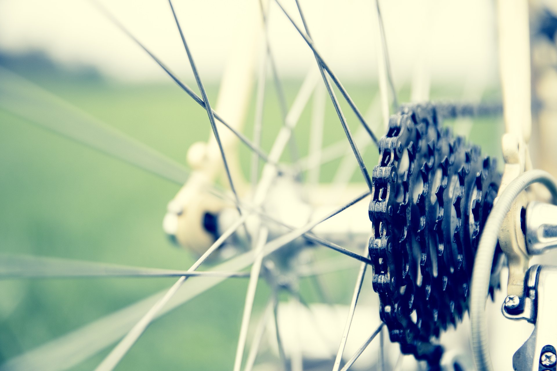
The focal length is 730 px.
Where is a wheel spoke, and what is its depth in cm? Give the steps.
Pixel: (302, 228)
Endpoints: (208, 189), (370, 261)
Span in pixels = sqrt((370 - 208)**2 + (261 - 189)**2) = 177 px
Actual span ~ 7.9 cm
Distance = focal length * actual span / span in pixels = 730 * 7.9 / 177 = 32.6 cm
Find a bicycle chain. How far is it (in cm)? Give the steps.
Pixel: (427, 223)
Endpoints: (416, 357), (438, 105)
Span in pixels = sqrt((438 - 416)**2 + (357 - 105)**2) = 253 px
Actual span ~ 10.1 cm
Distance = focal length * actual span / span in pixels = 730 * 10.1 / 253 = 29.1 cm
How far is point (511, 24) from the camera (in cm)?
34.2
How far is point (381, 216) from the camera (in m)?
0.272
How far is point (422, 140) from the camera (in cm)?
29.6
